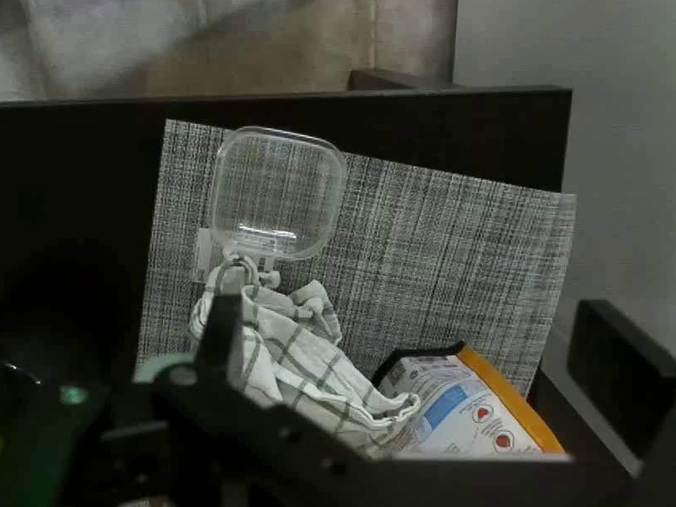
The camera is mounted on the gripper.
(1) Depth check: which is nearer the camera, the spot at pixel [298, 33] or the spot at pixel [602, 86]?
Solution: The spot at pixel [602, 86].
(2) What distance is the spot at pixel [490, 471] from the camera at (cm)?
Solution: 9.5 centimeters.
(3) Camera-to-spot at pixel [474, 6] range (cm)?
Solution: 104.8 centimeters.
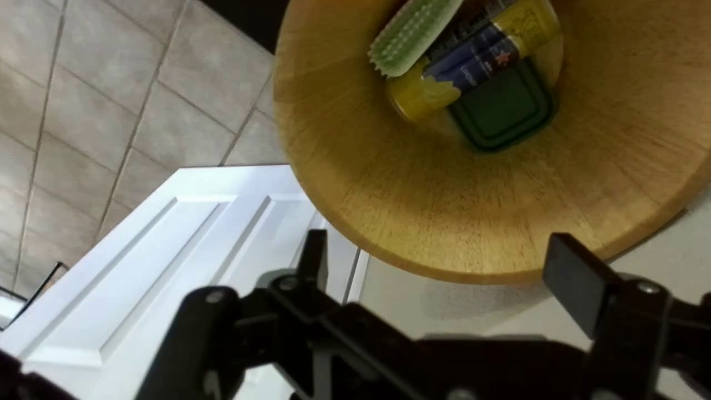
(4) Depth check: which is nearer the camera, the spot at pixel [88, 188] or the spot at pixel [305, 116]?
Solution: The spot at pixel [305, 116].
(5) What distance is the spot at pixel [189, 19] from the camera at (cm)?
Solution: 120.5 centimeters.
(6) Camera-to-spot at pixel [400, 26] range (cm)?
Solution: 33.2 centimeters.
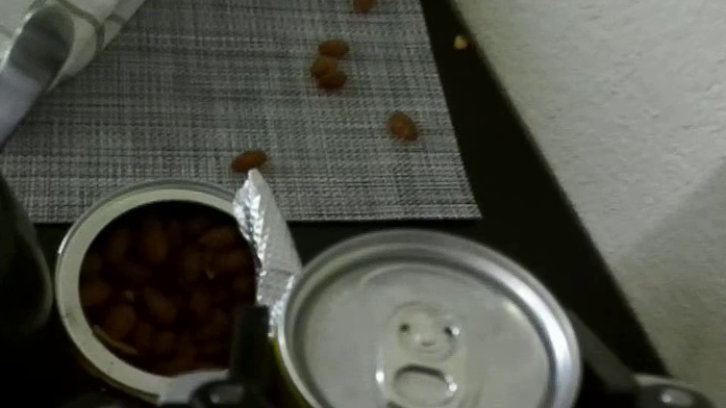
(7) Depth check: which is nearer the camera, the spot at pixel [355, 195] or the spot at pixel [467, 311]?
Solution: The spot at pixel [467, 311].
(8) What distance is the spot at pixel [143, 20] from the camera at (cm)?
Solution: 40.4 centimeters.
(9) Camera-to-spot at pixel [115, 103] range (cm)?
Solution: 36.9 centimeters.
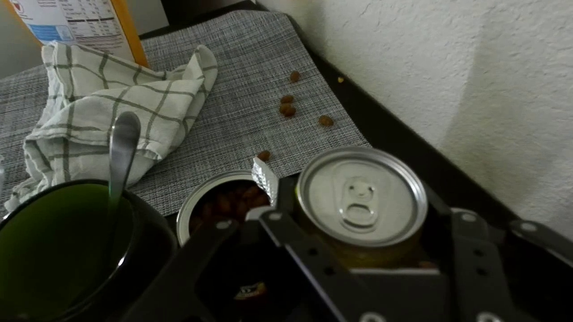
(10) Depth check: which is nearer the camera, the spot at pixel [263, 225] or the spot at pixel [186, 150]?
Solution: The spot at pixel [263, 225].
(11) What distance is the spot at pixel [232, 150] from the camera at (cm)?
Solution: 36.3 centimeters.
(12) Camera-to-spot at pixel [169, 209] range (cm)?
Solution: 31.9 centimeters.
